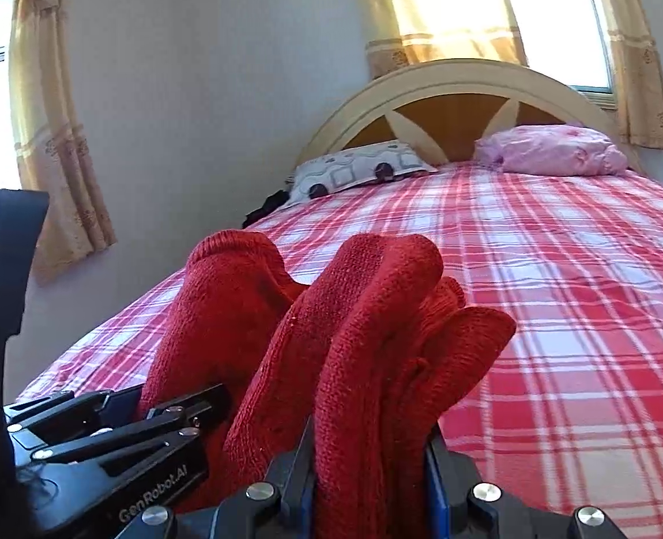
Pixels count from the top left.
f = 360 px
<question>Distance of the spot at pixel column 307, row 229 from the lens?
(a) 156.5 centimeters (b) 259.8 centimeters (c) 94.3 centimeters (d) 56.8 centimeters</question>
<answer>c</answer>
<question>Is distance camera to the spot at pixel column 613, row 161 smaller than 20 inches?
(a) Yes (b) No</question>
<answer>b</answer>
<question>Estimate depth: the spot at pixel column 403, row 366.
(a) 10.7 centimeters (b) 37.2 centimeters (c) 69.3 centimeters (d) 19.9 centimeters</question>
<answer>a</answer>
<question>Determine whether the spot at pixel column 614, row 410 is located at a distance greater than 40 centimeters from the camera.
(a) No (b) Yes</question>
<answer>a</answer>
